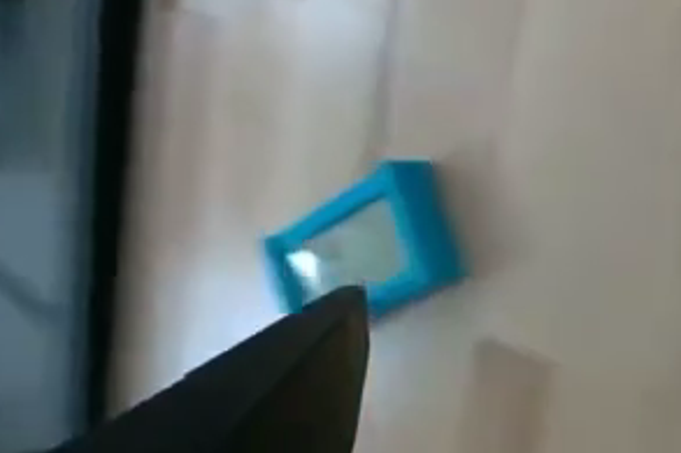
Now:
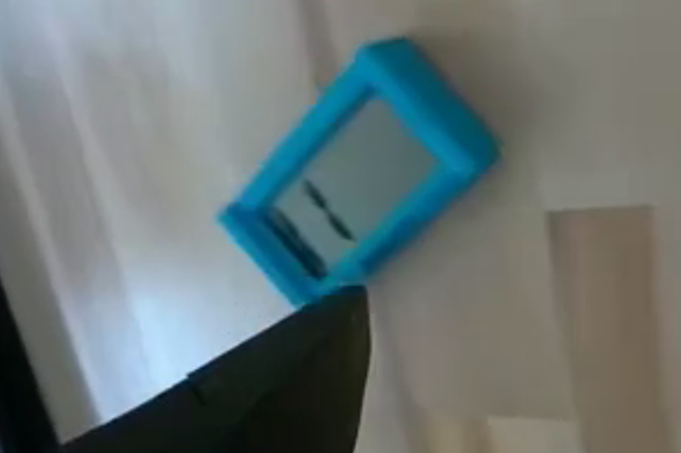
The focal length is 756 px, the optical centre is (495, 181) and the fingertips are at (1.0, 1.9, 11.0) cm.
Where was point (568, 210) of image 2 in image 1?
[497, 342]
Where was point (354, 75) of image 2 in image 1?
[377, 178]
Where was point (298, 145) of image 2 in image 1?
[324, 214]
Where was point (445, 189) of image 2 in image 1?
[403, 289]
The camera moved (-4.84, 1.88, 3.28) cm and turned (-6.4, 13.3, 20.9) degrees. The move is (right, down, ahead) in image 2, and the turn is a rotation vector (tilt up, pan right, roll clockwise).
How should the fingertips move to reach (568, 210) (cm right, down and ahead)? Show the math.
In image 1: (497, 342)
Lens distortion: small
With the camera's turn undone = (497, 342) rotated by (6.4, -13.3, -20.9) degrees = (367, 280)
Shift in x = 367 - 568 = -201 px
Pixels from centre = 367 - 495 = -128 px
Depth = (focal length * move right - pixels from centre * move ahead) / shift = (756 * (-4.84) - (-128) * 3.28) / (-201) = (-3659.04 - (-419.84)) / (-201) = -3239.2 / (-201) = 16.1 cm
Right of the camera = (x - centre x) * depth / focal length = (568 - 495) * 16.1 / 756 = 1.6 cm
Down from the camera = (y - centre y) * depth / focal length = (210 - 181) * 16.1 / 756 = 0.6 cm
Offset = (right, down, depth) - fingertips = (1.6, 0.6, 16.1) - (1.0, 1.9, 11.0) = (0.6, -1.3, 5.1) cm
Between the fingers? no
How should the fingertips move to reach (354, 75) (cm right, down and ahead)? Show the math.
In image 1: (377, 178)
Lens distortion: small
With the camera's turn undone = (377, 178) rotated by (6.4, -13.3, -20.9) degrees = (182, 170)
Shift in x = 182 - 354 = -172 px
Pixels from centre = 182 - 495 = -313 px
Depth = (focal length * move right - pixels from centre * move ahead) / shift = (756 * (-4.84) - (-313) * 3.28) / (-172) = (-3659.04 - (-1026.64)) / (-172) = -2632.4 / (-172) = 15.3 cm
Right of the camera = (x - centre x) * depth / focal length = (354 - 495) * 15.3 / 756 = -2.9 cm
Down from the camera = (y - centre y) * depth / focal length = (75 - 181) * 15.3 / 756 = -2.1 cm
Offset = (right, down, depth) - fingertips = (-2.9, -2.1, 15.3) - (1.0, 1.9, 11.0) = (-3.9, -4.0, 4.3) cm
Between the fingers? no
